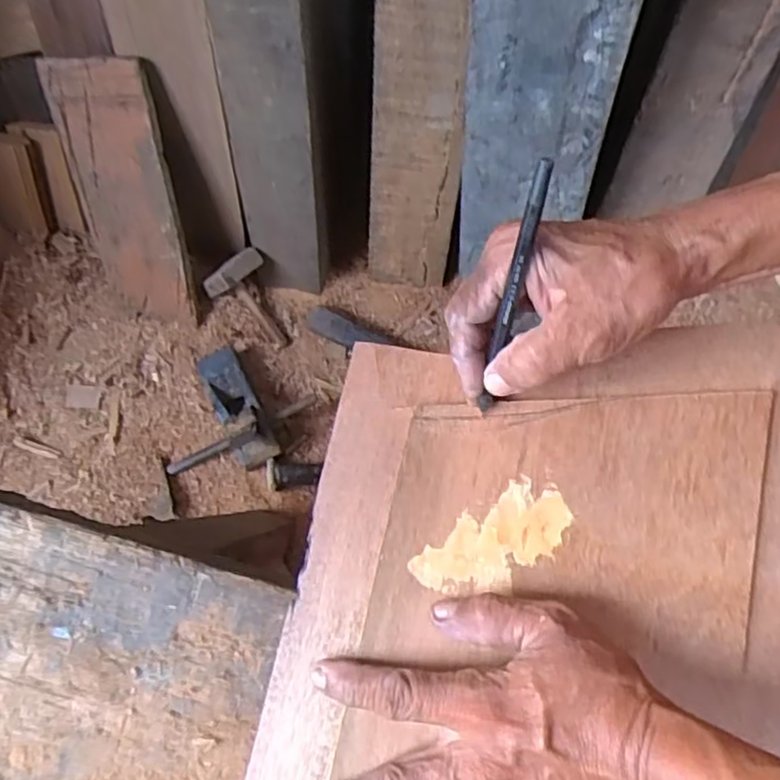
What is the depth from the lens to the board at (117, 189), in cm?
89.9
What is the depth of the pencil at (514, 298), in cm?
32.9
